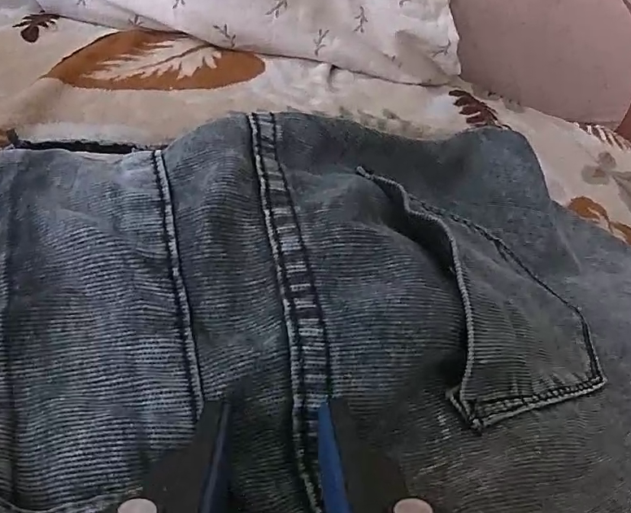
Between point x=156, y=491 and point x=310, y=197, how much farther out is the latter in inches?
The depth gap between point x=156, y=491 and the farther point x=310, y=197 is 3.8 inches.
If I'm looking through this camera, how far away is point x=448, y=70 in inches?
In camera coordinates, point x=448, y=70 has a depth of 16.4 inches.
Give me the depth of point x=511, y=385. (in inches)
Point x=511, y=385 lies at roughly 6.6 inches from the camera.
